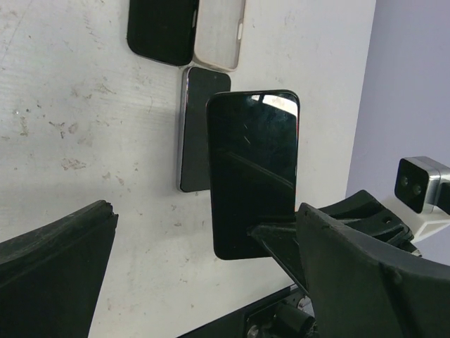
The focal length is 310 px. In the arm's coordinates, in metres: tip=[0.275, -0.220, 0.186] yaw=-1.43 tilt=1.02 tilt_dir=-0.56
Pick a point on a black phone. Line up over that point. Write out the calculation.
Black phone: pixel (251, 116)
Going straight down, the gripper lands at: (67, 166)
Offset right in the image ≈ 0.086 m
Offset up in the image ≈ 0.044 m
Image right, in the arm's axes = (cos(yaw), sin(yaw)) = (cos(-1.43), sin(-1.43)) = (0.140, -0.990)
Image up, in the arm's axes = (-sin(yaw), cos(yaw)) = (0.990, 0.140)
Move = offset right × image right + offset up × image up = 0.086 × (0.140, -0.990) + 0.044 × (0.990, 0.140) = (0.056, -0.079) m
Goal = tip + move = (0.275, -0.220) + (0.056, -0.079) = (0.331, -0.299) m
Length of the move = √(0.056² + (-0.079)²) = 0.097 m
Lined up before the move (within 0.02 m)? 0.097 ≥ 0.02, so no
